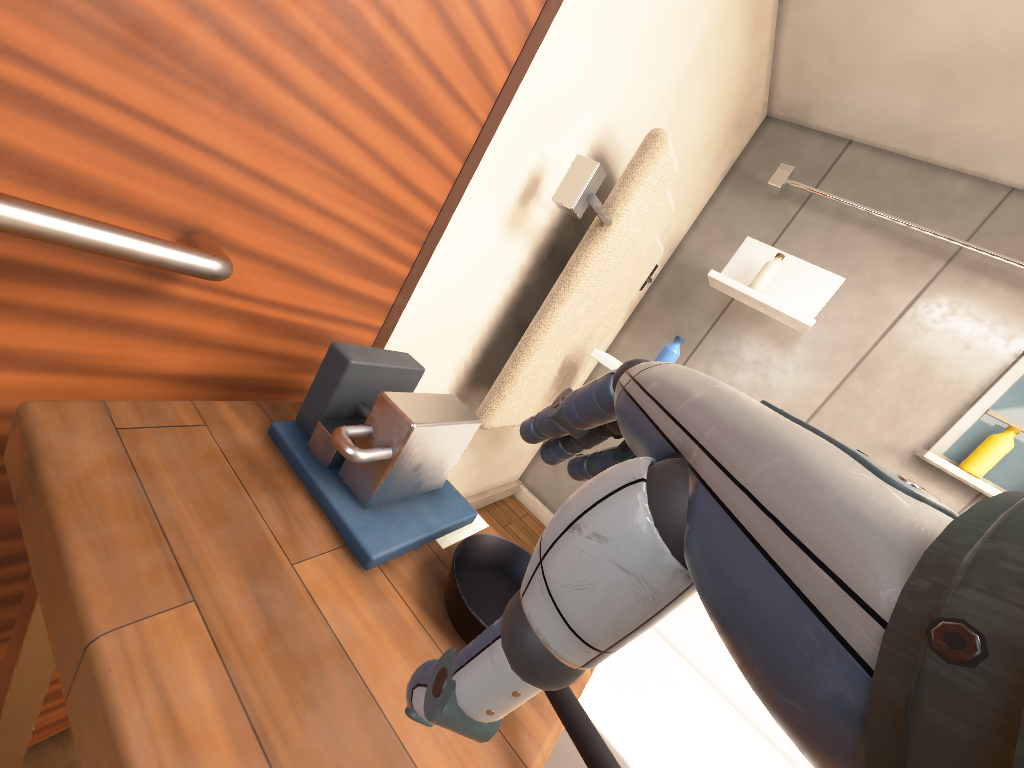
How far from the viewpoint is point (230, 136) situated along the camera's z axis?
44.3 centimetres

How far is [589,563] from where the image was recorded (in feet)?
0.258

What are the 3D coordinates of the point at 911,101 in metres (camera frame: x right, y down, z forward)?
(1.489, -1.053, 1.485)

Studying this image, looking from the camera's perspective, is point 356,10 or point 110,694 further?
point 356,10

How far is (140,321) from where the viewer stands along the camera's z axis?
483mm

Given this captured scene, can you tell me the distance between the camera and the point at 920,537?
0.049 m

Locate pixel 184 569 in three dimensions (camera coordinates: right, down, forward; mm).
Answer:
(-274, 155, 333)

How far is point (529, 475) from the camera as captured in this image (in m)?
2.551

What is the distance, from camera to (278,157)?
0.487 m

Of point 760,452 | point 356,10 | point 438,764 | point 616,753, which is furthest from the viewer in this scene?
point 616,753

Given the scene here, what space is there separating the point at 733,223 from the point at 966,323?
1.008 meters

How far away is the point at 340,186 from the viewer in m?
0.559

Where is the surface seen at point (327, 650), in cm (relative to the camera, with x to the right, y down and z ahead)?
(-15.7, 22.7, 33.9)

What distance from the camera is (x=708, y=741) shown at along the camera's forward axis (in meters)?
1.477

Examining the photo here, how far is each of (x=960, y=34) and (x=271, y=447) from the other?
6.969 feet

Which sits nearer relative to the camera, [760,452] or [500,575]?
[760,452]

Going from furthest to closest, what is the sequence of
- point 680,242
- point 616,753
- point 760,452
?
point 680,242 → point 616,753 → point 760,452

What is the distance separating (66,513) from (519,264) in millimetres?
1092

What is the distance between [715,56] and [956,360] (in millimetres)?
1539

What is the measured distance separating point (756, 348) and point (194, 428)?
2193mm

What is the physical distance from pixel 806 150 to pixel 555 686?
8.459 ft

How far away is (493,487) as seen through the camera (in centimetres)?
232.0

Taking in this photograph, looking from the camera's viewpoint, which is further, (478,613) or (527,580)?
(478,613)
